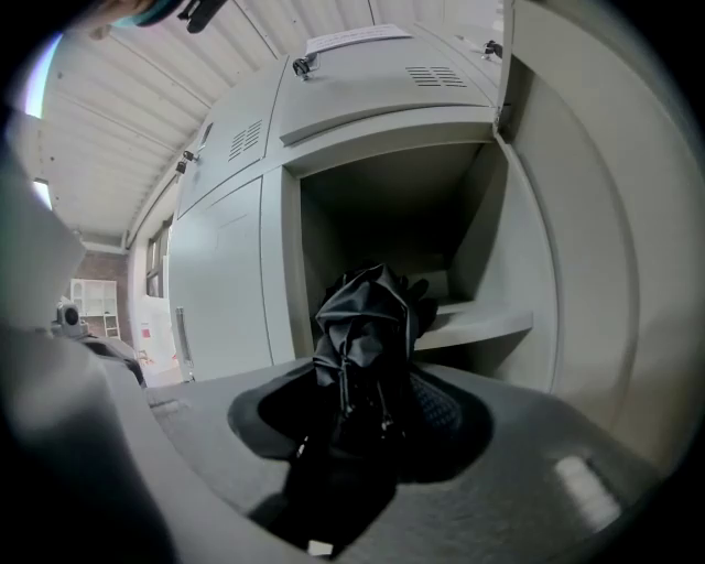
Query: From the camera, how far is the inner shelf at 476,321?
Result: Maybe 16.6 cm.
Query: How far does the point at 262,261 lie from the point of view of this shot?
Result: It's roughly 16.2 cm from the lens.
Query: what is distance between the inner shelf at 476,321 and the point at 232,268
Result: That's roughly 29.5 cm.
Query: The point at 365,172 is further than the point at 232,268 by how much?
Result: 6.9 cm more distance.
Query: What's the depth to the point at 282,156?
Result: I'd say 16.5 cm.
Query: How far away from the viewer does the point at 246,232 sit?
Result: Looks like 17.1 cm.
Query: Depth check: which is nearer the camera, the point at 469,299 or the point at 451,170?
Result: the point at 451,170
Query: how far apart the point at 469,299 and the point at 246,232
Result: I'd say 43.4 cm.
